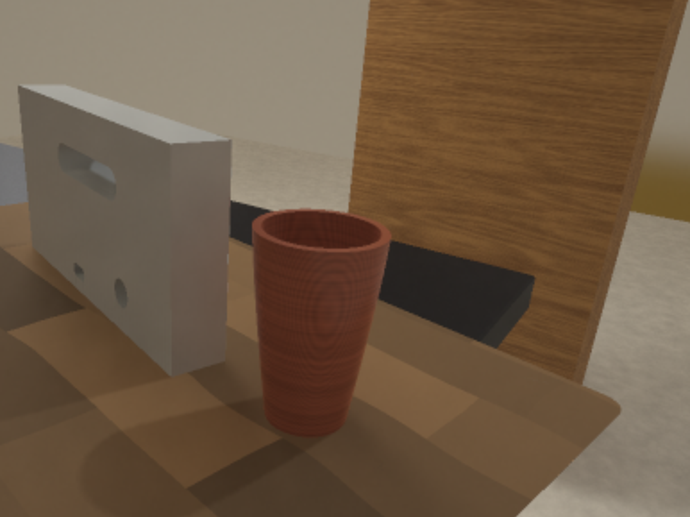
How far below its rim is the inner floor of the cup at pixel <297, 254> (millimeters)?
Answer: 84
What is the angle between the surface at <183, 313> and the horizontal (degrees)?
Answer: 90
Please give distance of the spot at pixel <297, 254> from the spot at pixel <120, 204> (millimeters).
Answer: 130
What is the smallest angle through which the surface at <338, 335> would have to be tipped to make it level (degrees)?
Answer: 84
